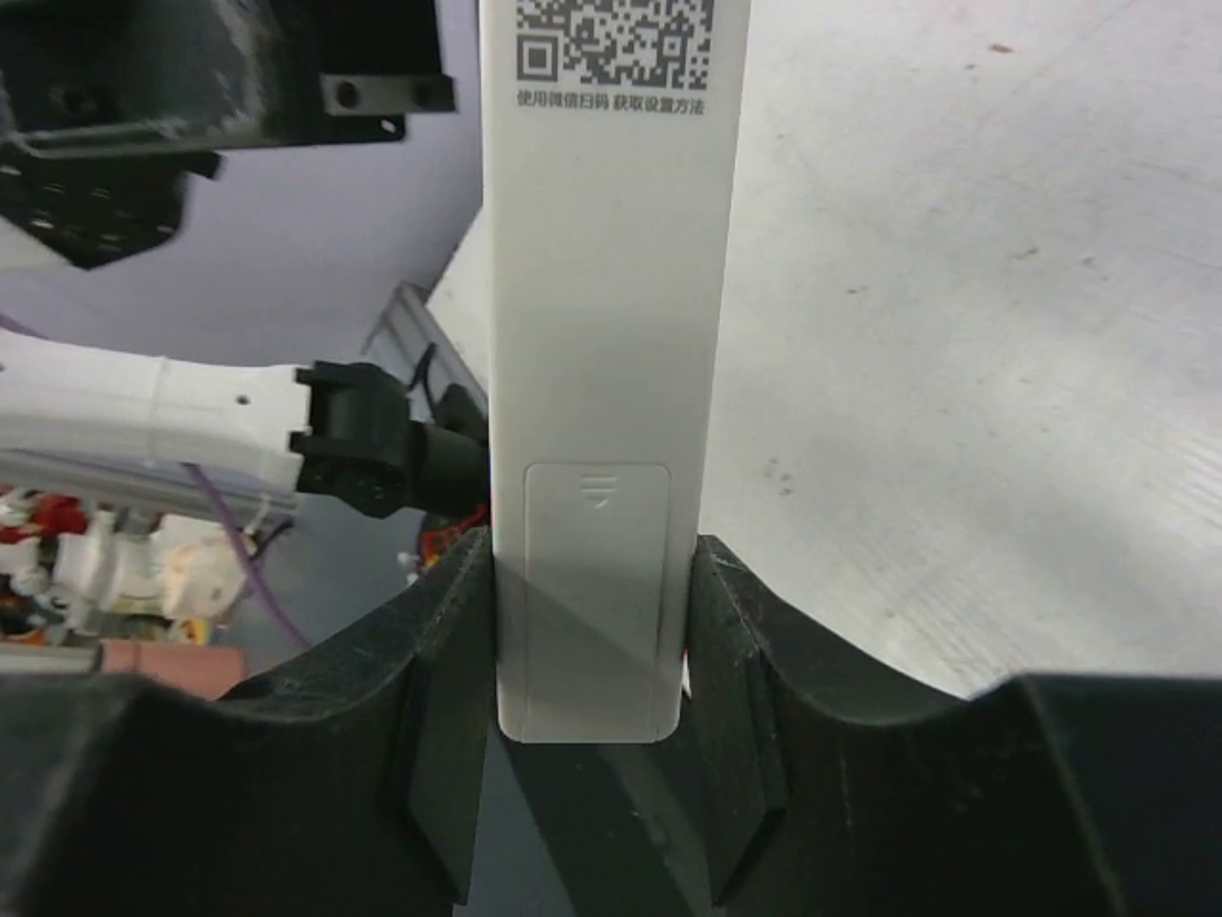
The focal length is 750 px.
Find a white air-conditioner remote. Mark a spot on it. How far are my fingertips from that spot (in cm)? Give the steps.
Where the fingertips would meet: pixel (592, 550), depth ≈ 14.9 cm
White air-conditioner remote: pixel (613, 96), depth ≈ 10.1 cm
Ahead = object depth − fingertip depth = 10.1 − 14.9 = -4.8 cm
Right of the fingertips ≈ 0.4 cm
Down from the fingertips ≈ -6.7 cm
Straight-line distance = √(ahead² + right² + down²) = √((-4.8)² + 0.4² + (-6.7)²) = 8.3 cm
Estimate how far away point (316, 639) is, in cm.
72.0
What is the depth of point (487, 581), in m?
0.124
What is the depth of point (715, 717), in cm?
10.0
